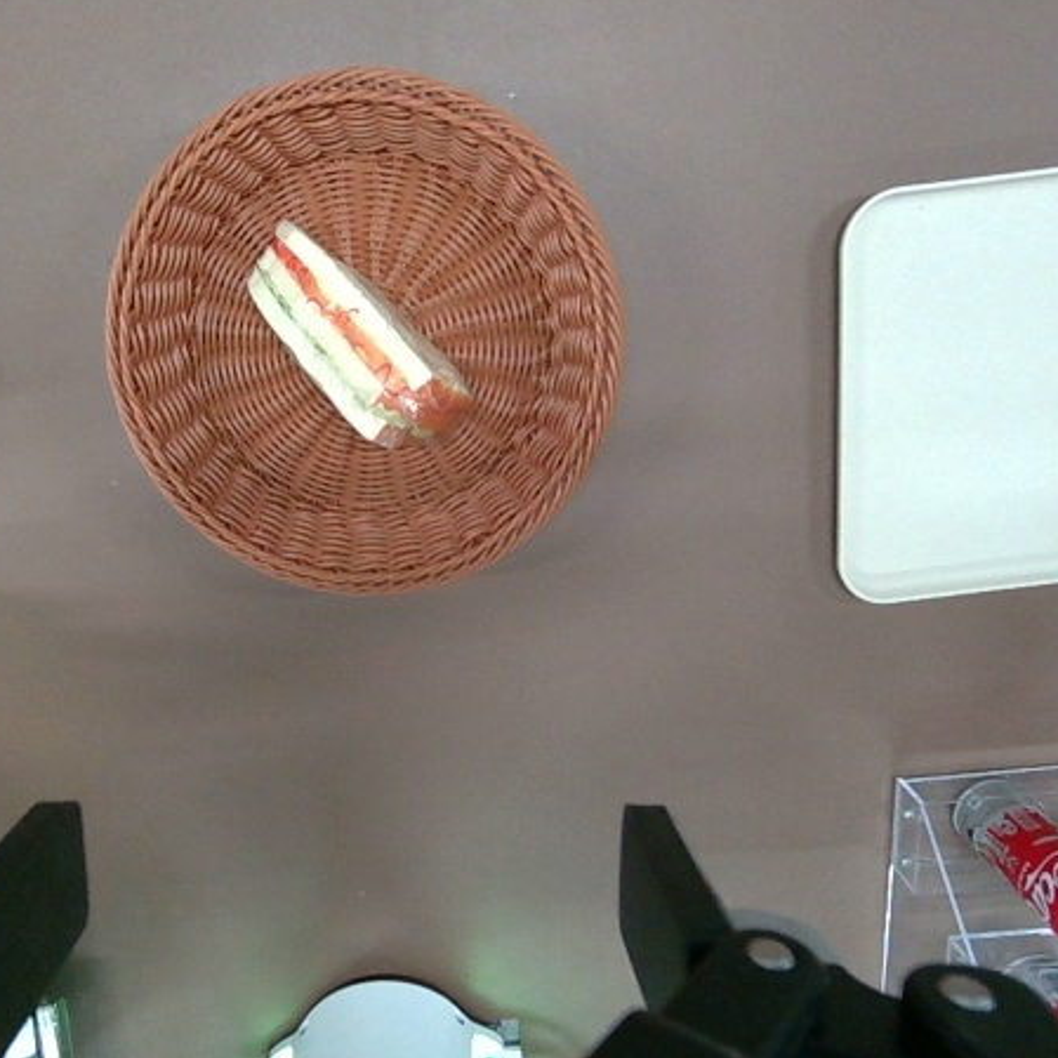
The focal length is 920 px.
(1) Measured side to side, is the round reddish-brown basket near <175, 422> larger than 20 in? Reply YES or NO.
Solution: NO.
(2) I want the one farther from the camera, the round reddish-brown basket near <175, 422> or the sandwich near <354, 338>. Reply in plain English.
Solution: Seen from the camera, of the round reddish-brown basket near <175, 422> and the sandwich near <354, 338> the further one is the round reddish-brown basket.
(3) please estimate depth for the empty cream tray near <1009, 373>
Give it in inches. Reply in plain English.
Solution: The z-distance from the camera to the empty cream tray near <1009, 373> is 22.6 in.
